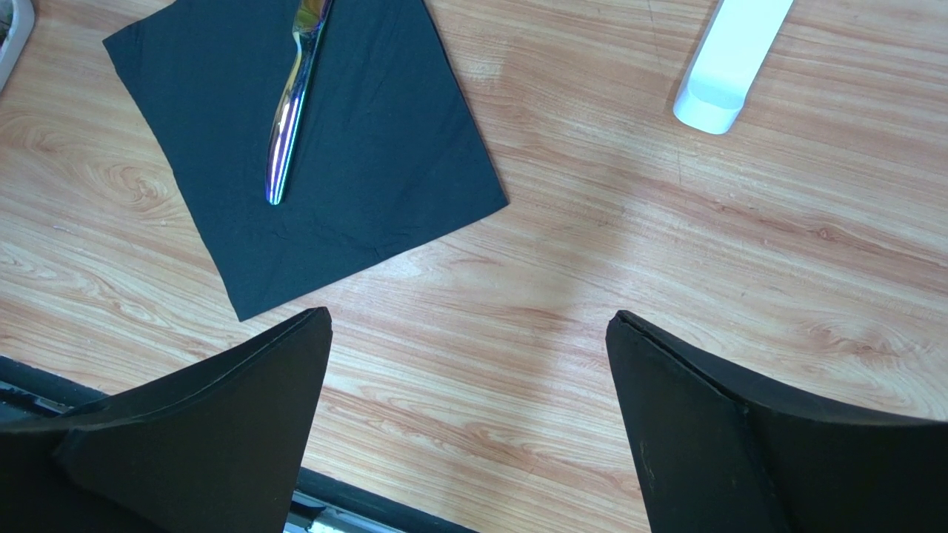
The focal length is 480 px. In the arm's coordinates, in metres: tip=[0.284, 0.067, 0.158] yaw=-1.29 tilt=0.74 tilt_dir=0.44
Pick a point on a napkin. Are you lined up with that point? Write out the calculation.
Napkin: pixel (385, 188)
Going straight down, the gripper lands at: (503, 256)
Gap right in the image: about -0.072 m
Gap up in the image: about 0.043 m
Image right, in the arm's axes = (cos(yaw), sin(yaw)) = (cos(-1.29), sin(-1.29)) = (0.277, -0.961)
Image up, in the arm's axes = (-sin(yaw), cos(yaw)) = (0.961, 0.277)
Move = gap right * image right + gap up * image up = -0.072 * (0.277, -0.961) + 0.043 * (0.961, 0.277) = (0.021, 0.081) m
Goal = tip + move = (0.284, 0.067) + (0.021, 0.081) = (0.305, 0.148) m
Length of the move = sqrt(0.021^2 + 0.081^2) = 0.084 m
Lined up (within 0.02 m)? 0.084 >= 0.02, so no
